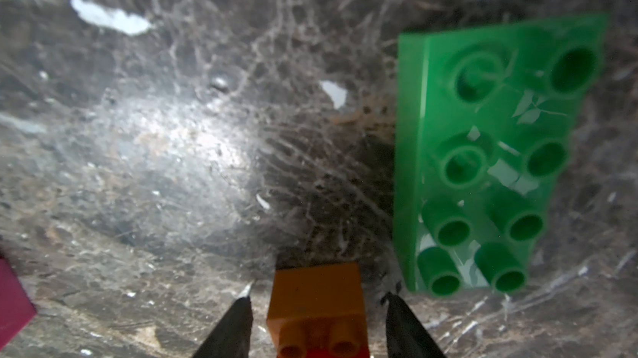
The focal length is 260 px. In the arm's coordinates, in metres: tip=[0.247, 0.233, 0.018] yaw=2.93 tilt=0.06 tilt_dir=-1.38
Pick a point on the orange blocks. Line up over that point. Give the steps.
Orange blocks: pixel (316, 297)
Where the gripper would land: (316, 310)
Offset right in the image ~ -0.001 m
Offset up in the image ~ 0.013 m
Image right, in the arm's axes = (cos(yaw), sin(yaw)) = (cos(2.93), sin(2.93)) = (-0.978, 0.210)
Image up, in the arm's axes = (-sin(yaw), cos(yaw)) = (-0.210, -0.978)
Move = offset right * image right + offset up * image up = -0.001 * (-0.978, 0.210) + 0.013 * (-0.210, -0.978) = (-0.002, -0.013) m
New position = tip + move = (0.247, 0.233) + (-0.002, -0.013) = (0.245, 0.220) m
Distance to move = sqrt((-0.002)**2 + (-0.013)**2) = 0.013 m
Lined up already (within 0.02 m)? 0.013 < 0.02, so yes
